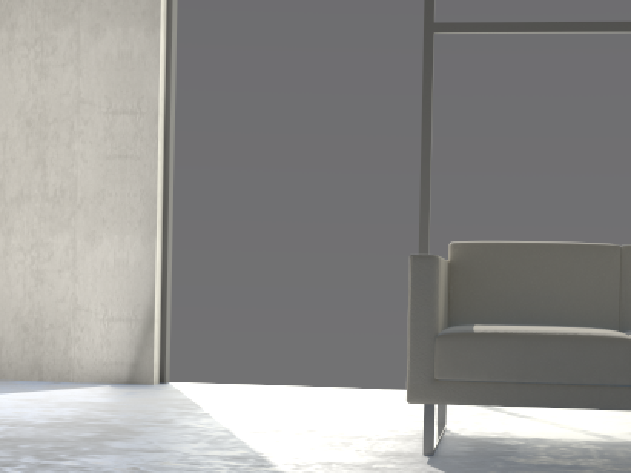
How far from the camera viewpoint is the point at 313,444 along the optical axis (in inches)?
165

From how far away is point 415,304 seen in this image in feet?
13.1

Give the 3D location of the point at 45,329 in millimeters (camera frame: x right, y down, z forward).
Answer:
(-1315, 454, 6621)

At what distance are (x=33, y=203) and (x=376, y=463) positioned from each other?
3357 mm

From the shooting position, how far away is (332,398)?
5.96 m

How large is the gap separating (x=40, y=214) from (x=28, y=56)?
772 millimetres

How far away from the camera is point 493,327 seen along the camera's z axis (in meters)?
4.02

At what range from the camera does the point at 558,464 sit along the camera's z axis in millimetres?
3832

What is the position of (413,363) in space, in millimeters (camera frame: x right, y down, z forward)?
(289, 373, 3988)

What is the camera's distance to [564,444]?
4.34m

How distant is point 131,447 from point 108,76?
2989 millimetres

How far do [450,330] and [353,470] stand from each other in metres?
0.60

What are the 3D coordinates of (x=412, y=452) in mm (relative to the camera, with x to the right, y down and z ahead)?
(290, 647, 4051)

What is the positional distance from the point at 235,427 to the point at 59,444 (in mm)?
772

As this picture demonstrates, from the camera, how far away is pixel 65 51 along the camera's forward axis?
6.66m

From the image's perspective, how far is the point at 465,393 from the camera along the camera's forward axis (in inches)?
156

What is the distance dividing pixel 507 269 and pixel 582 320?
300mm

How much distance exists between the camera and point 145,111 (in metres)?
6.59
